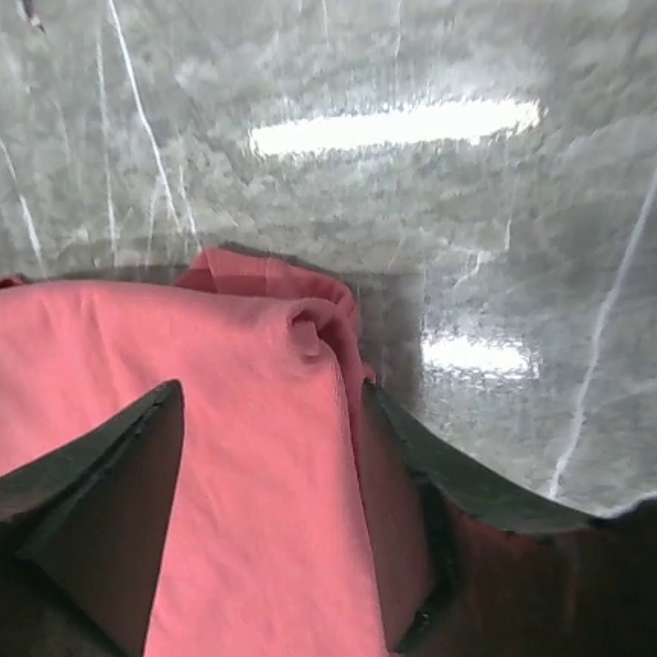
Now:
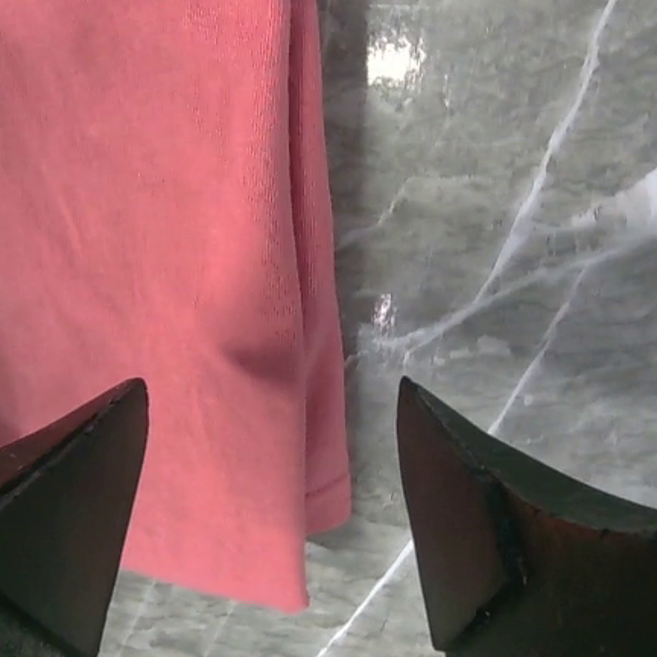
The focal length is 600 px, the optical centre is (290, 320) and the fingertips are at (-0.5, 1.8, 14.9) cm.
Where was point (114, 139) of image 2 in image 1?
[239, 451]
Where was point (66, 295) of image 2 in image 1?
[212, 546]
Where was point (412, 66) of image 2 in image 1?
[448, 403]
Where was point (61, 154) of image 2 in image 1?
[204, 457]
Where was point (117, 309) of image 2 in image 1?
[248, 558]
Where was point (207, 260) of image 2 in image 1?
[308, 537]
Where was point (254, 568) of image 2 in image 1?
out of view
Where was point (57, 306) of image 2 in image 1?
[206, 552]
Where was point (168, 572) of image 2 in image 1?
out of view
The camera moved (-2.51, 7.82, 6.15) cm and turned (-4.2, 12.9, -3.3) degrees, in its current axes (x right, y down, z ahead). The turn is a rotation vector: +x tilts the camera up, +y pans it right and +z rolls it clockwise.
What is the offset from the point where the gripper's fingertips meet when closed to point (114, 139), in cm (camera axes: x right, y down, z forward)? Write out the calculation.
Match in image 1: (239, 451)
Lens distortion: small
With the camera's turn undone = (239, 451) rotated by (4.2, -12.9, 3.3) degrees = (93, 403)
Shift in y = 403 - 139 = 264 px
Pixels from centre = 403 - 320 = 83 px
Depth = (focal length * move down - pixels from centre * move ahead) / shift = (600 * 7.82 - 83 * 6.15) / 264 = (4692 - 510.45) / 264 = 4181.55 / 264 = 15.8 cm
Right of the camera = (x - centre x) * depth / focal length = (114 - 290) * 15.8 / 600 = -4.6 cm
Down from the camera = (y - centre y) * depth / focal length = (139 - 320) * 15.8 / 600 = -4.8 cm
Offset = (right, down, depth) - fingertips = (-4.6, -4.8, 15.8) - (-0.5, 1.8, 14.9) = (-4.1, -6.6, 0.9) cm
If I closed now, would that point be between the fingertips? no
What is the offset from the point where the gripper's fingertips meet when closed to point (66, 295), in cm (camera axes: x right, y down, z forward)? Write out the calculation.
Match in image 1: (212, 546)
Lens distortion: small
With the camera's turn undone = (212, 546) rotated by (4.2, -12.9, 3.3) degrees = (59, 500)
Shift in y = 500 - 295 = 205 px
Pixels from centre = 500 - 320 = 180 px
Depth = (focal length * move down - pixels from centre * move ahead) / shift = (600 * 7.82 - 180 * 6.15) / 205 = (4692 - 1107) / 205 = 3585 / 205 = 17.5 cm
Right of the camera = (x - centre x) * depth / focal length = (66 - 290) * 17.5 / 600 = -6.5 cm
Down from the camera = (y - centre y) * depth / focal length = (295 - 320) * 17.5 / 600 = -0.7 cm
Offset = (right, down, depth) - fingertips = (-6.5, -0.7, 17.5) - (-0.5, 1.8, 14.9) = (-6.0, -2.5, 2.6) cm
If I closed now, would that point be between the fingertips? no
